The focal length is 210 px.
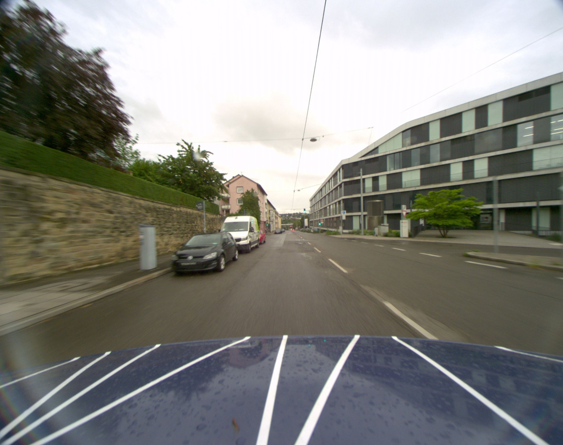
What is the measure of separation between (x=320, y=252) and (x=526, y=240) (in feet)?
72.0

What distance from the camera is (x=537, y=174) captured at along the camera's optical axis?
24.6 meters

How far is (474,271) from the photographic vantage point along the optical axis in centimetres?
779

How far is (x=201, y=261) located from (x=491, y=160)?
3987 cm

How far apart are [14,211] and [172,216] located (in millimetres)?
8072

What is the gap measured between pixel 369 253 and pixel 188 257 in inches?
438

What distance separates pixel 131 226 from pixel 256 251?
24.6 feet

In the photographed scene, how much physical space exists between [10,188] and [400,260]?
14.7 metres

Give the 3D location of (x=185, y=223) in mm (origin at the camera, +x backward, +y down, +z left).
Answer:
(-15718, 107, 7024)

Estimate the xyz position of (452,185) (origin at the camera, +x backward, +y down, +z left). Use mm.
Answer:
(-30758, -5380, -25117)

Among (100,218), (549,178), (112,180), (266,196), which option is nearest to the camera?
(100,218)

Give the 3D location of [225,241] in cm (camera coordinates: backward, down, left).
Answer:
(-934, 85, 245)

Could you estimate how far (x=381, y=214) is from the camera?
3315cm

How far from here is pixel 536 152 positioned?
1026 inches

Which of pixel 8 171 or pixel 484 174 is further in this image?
pixel 484 174

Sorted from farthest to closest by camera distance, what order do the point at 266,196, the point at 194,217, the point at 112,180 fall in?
the point at 266,196 → the point at 194,217 → the point at 112,180

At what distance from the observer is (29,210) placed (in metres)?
6.44

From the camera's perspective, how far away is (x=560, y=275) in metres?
6.60

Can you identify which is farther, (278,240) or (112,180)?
(278,240)

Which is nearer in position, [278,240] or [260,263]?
[260,263]

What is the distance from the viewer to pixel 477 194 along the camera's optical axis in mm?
28898

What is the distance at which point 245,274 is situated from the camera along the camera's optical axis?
782cm

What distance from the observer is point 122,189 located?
416 inches
